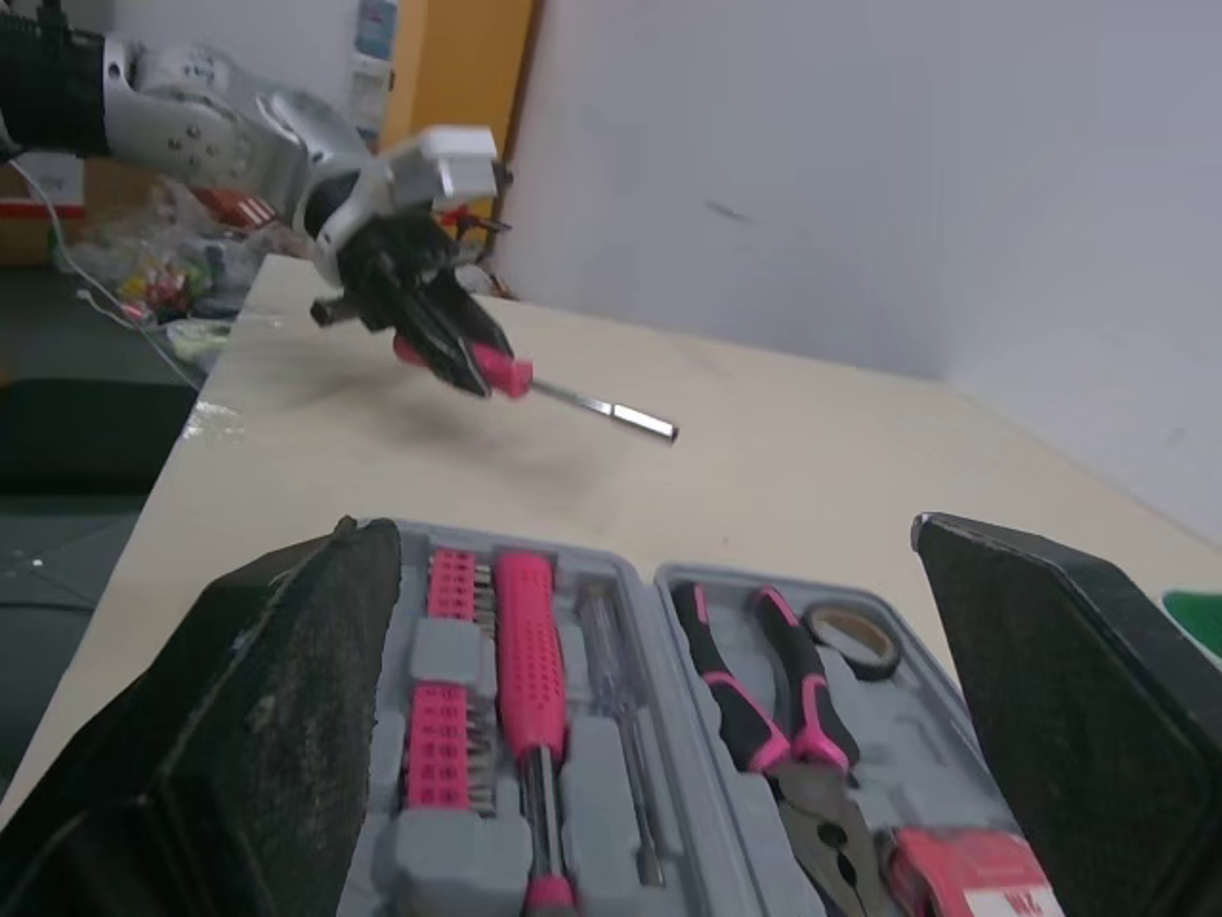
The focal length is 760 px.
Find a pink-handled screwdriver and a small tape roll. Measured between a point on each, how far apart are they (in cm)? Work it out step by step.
Pink-handled screwdriver: at (531, 698), depth ≈ 23.7 cm
Small tape roll: at (829, 619), depth ≈ 34.1 cm
Offset in the image plane ≈ 12.3 cm
Depth offset = 34.1 - 23.7 = 10.4 cm
Total distance = √(offset in the image plane² + depth offset²) = √(12.3² + 10.4²) = 16.1 cm
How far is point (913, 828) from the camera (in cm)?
23.5
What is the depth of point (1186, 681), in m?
0.06
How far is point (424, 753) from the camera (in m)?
0.21
